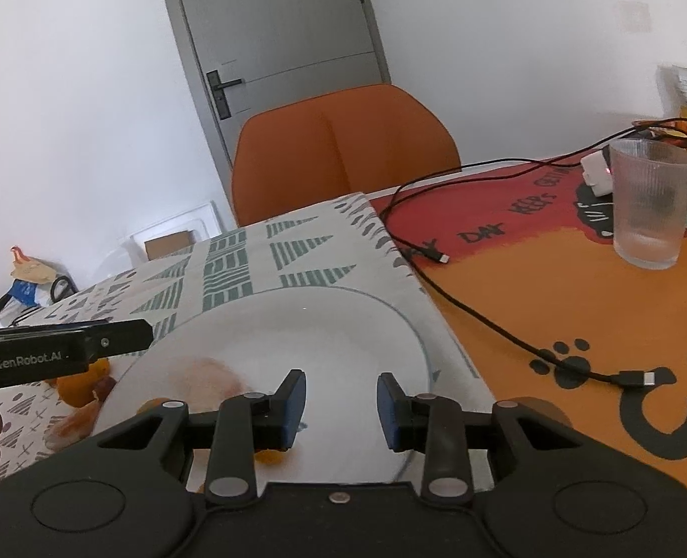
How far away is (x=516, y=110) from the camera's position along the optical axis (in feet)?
2.698

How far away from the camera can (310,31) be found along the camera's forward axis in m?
1.421

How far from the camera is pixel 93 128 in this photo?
1.378 meters

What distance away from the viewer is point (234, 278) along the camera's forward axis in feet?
1.309

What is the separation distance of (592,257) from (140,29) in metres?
1.862

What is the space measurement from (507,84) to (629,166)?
74.0 cm

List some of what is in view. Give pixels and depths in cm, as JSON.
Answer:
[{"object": "white charger", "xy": [597, 172], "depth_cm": 37.0}]

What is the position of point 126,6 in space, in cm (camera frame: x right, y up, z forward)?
(-99.2, 127.1, 115.2)

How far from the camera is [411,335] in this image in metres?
0.199

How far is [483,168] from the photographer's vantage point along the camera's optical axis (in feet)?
1.873

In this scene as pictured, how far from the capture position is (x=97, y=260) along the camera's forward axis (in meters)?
1.654

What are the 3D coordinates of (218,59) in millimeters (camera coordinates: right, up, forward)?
(-552, 981, 1393)

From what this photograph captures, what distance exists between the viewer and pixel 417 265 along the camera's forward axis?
1.132 feet

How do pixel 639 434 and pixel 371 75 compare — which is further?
pixel 371 75

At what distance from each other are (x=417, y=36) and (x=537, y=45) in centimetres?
66.7

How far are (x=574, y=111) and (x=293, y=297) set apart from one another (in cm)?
72.7

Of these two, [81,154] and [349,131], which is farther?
[81,154]
